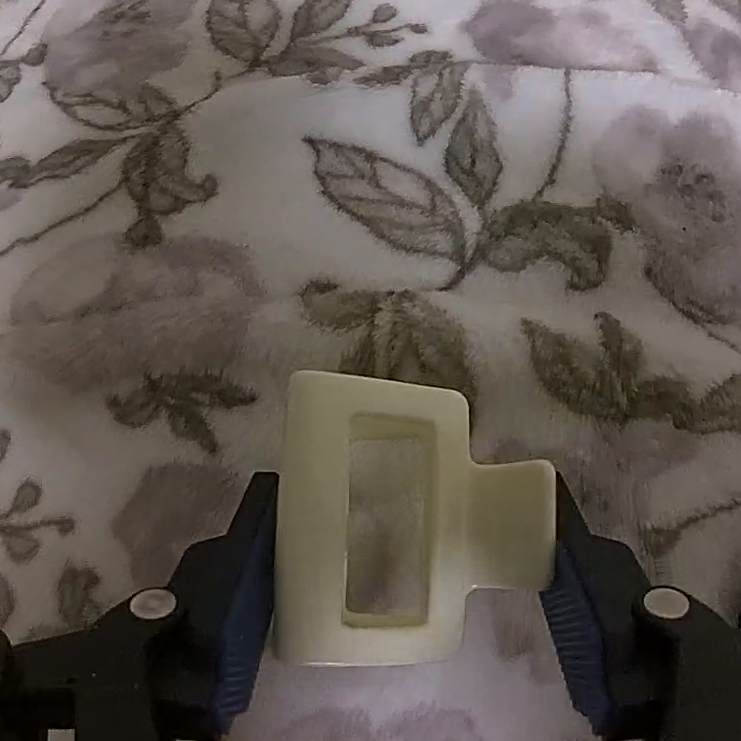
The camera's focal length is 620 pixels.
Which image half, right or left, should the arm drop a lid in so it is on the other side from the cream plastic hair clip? Left.
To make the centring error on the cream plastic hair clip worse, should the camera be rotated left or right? Left.
